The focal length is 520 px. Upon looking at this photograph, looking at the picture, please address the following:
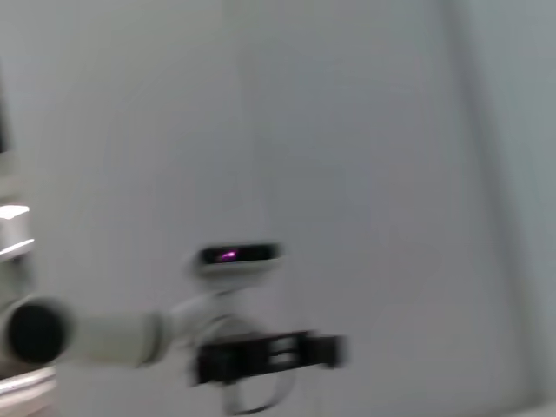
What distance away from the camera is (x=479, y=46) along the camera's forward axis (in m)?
0.859

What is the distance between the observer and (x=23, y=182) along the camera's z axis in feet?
2.542

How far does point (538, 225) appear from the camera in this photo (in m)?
0.844

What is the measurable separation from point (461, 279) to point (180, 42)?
1.881 feet

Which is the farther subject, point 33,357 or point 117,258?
point 117,258

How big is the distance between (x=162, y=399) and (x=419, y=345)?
39.2 centimetres

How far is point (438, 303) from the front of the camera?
0.827 meters

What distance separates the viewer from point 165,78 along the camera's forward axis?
80.4 centimetres

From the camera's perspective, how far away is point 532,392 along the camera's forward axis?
2.776 ft

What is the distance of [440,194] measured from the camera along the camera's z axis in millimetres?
833

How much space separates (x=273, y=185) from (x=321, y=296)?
18.5cm

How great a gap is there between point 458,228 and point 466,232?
0.052ft

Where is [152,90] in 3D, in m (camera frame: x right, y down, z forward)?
(-0.199, -0.181, 0.801)

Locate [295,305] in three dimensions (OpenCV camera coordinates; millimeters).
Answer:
(18, 144, 795)

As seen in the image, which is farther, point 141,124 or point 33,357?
point 141,124

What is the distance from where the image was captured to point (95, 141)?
788mm

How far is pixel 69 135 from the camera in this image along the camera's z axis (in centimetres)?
78.5

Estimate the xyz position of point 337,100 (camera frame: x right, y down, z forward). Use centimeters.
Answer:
(8.4, -17.2, 82.4)

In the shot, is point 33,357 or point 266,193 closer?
point 33,357

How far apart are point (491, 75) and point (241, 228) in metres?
0.474

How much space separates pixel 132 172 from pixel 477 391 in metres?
0.632
